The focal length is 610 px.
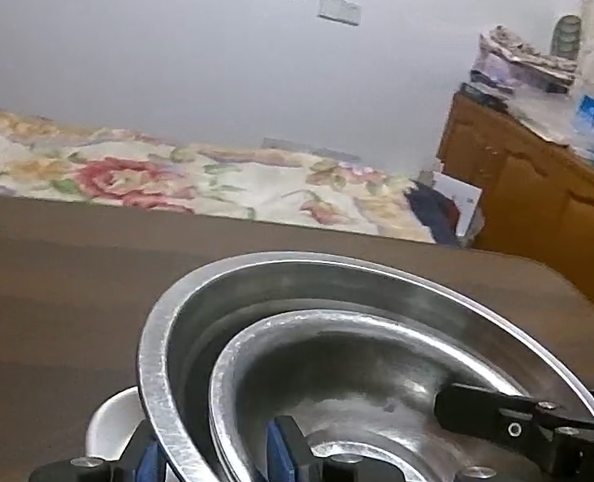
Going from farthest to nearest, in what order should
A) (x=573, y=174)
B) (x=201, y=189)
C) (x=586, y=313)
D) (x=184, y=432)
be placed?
(x=573, y=174) > (x=201, y=189) > (x=586, y=313) > (x=184, y=432)

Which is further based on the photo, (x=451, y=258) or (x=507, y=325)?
(x=451, y=258)

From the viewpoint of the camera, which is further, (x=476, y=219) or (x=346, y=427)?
(x=476, y=219)

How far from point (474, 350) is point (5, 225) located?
363 millimetres

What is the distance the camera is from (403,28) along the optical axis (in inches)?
93.21

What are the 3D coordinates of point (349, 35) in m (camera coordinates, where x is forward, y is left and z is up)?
(2.329, -0.222, 0.826)

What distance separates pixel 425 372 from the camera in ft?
0.76

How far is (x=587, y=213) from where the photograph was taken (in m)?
1.74

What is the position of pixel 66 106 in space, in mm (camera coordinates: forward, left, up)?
(2156, 867, 529)

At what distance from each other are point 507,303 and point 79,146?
45.01 inches

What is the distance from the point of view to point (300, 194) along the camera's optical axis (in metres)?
1.48

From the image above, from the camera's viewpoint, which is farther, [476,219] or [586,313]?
[476,219]

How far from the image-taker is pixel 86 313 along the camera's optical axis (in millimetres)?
362

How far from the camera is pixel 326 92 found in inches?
95.09

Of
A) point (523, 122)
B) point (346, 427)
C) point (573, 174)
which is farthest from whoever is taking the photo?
point (523, 122)

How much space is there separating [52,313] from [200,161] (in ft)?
3.91

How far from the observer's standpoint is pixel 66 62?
208.6 cm

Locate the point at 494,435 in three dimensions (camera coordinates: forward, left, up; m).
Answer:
(0.200, -0.072, -0.067)

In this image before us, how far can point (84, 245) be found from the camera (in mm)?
439

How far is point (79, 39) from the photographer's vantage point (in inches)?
81.12

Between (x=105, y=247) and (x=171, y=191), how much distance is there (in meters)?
0.86

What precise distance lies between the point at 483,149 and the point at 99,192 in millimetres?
1626

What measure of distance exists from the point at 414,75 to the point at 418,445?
2.42m
